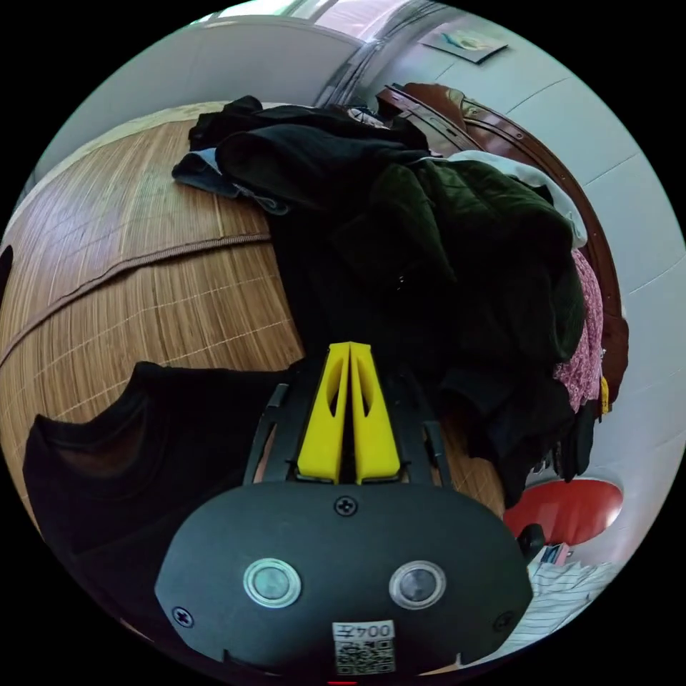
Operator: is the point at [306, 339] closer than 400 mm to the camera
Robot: yep
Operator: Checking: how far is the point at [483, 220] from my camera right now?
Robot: roughly 198 mm
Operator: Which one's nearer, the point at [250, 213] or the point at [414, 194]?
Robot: the point at [414, 194]
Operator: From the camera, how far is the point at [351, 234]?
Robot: roughly 288 mm
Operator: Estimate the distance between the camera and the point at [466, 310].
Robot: roughly 262 mm
